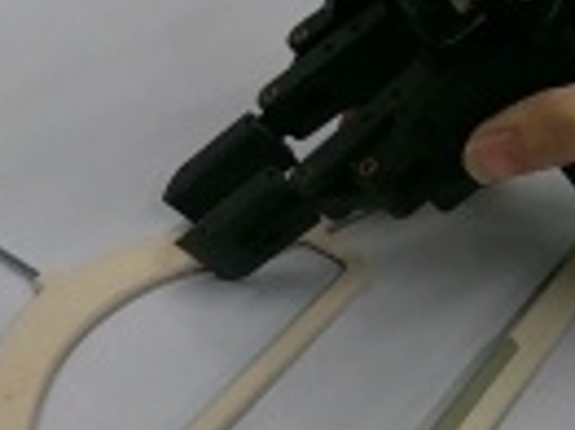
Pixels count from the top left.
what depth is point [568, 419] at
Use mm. 280 millimetres
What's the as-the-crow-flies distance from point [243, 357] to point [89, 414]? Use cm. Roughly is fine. 5 centimetres
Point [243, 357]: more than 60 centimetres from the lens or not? no
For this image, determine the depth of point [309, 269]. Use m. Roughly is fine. 0.31 metres
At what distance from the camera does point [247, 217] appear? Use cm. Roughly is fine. 29 centimetres
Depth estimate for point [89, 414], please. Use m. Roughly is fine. 0.25 metres
